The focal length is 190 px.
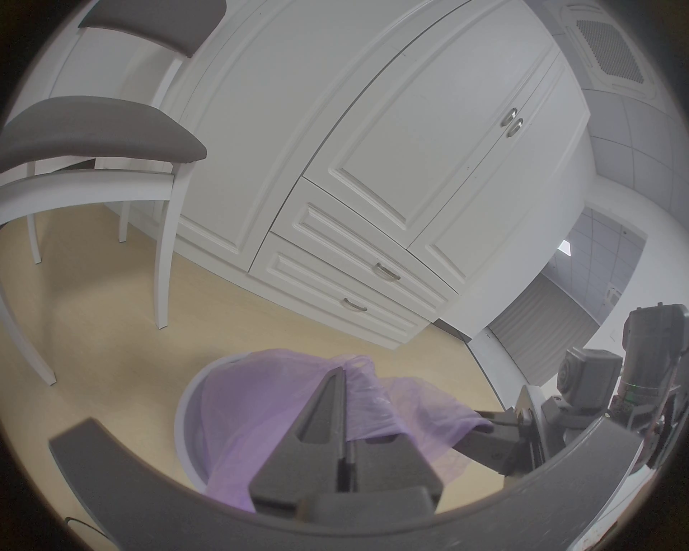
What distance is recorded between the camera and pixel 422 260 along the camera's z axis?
2.070 ft

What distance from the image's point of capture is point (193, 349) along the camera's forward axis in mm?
369

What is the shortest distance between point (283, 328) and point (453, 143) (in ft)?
2.638

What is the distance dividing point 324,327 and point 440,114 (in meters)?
0.835

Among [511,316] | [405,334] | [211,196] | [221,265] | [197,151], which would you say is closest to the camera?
[197,151]

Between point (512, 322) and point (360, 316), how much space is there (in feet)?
23.215

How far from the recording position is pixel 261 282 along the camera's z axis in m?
0.621

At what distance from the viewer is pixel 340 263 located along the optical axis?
603mm

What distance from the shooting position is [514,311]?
489.0cm

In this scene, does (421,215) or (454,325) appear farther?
(454,325)

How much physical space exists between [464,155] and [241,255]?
0.765 meters

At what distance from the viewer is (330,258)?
0.588 meters

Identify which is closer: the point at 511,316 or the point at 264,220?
the point at 264,220

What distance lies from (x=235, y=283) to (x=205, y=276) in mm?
111

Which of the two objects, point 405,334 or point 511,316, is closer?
point 405,334

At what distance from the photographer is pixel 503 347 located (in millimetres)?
4731

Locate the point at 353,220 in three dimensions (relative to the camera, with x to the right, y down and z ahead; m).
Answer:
(0.028, -0.163, 0.527)

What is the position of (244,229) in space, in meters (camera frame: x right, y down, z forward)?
(-0.297, -0.140, 0.508)

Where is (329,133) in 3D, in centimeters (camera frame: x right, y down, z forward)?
(-3.5, -35.9, 39.6)

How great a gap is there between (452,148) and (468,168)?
0.087 metres

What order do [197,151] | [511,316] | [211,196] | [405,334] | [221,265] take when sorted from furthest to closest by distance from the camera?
[511,316] → [405,334] → [221,265] → [211,196] → [197,151]

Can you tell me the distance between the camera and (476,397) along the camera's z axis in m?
1.089

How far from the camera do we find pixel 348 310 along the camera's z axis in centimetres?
72.7
